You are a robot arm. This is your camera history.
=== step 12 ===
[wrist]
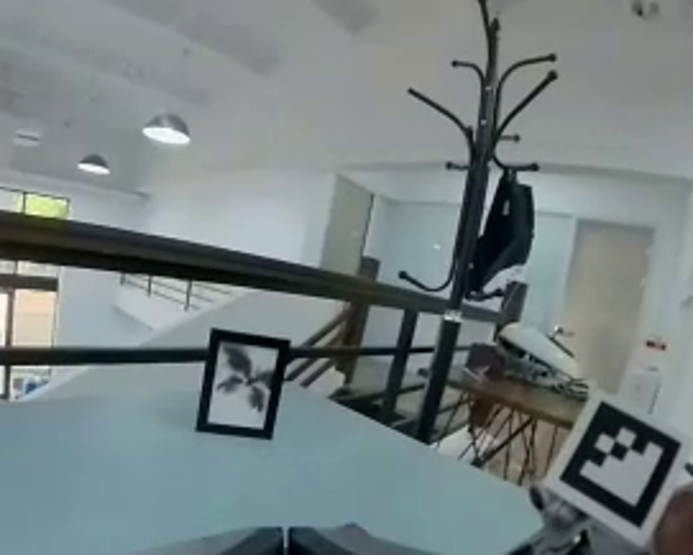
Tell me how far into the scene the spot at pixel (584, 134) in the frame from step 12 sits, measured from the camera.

Maybe 2.70 m.

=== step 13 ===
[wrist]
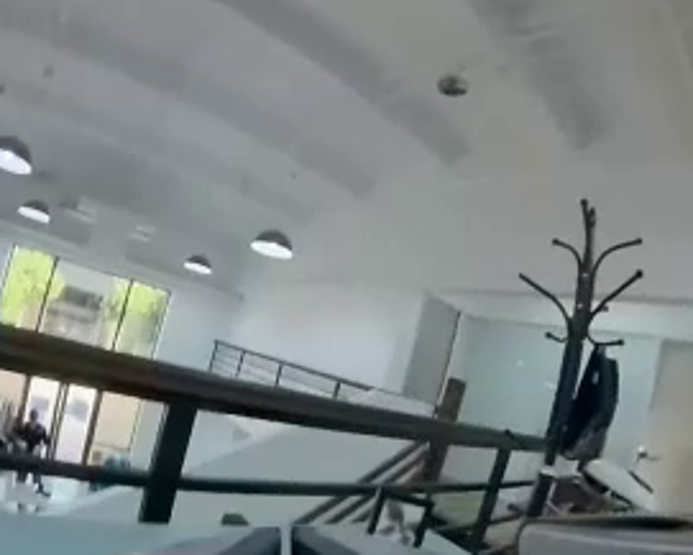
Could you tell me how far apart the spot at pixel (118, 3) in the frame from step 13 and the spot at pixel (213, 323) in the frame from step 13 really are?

Approximately 4.83 m.

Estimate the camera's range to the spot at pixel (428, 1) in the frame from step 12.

That's 3.18 m.

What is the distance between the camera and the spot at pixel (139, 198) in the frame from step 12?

6.10 m, roughly.

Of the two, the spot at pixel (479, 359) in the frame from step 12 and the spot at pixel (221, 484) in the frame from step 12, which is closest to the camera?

The spot at pixel (221, 484) in the frame from step 12, by the look of it.

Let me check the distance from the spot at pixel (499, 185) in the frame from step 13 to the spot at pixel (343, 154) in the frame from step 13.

About 1.82 m.

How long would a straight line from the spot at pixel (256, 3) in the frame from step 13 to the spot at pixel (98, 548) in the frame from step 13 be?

My estimate is 3.67 m.

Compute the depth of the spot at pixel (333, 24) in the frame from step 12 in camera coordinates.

The spot at pixel (333, 24) in the frame from step 12 sits about 3.67 m away.

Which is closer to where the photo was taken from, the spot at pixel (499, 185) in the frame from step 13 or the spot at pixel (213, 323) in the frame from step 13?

The nearer one is the spot at pixel (499, 185) in the frame from step 13.

